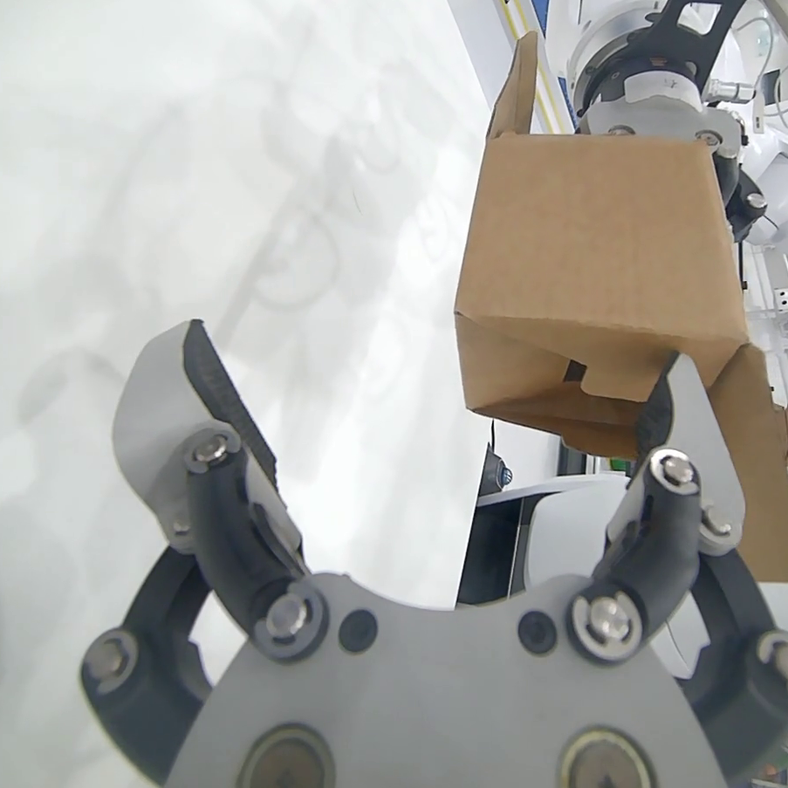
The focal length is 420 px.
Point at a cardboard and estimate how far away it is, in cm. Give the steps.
Pixel: (599, 267)
Edge pixels: (461, 366), (739, 289)
Span in pixels = sqrt((739 - 461)^2 + (366 - 289)^2) = 288 px
Real span ≈ 8.7 cm
Depth = focal length * real span / span in pixels = 420 * 8.7 / 288 = 12.7 cm
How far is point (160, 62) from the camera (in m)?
0.199
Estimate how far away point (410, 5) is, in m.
0.416
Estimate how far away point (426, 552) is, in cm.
35.9
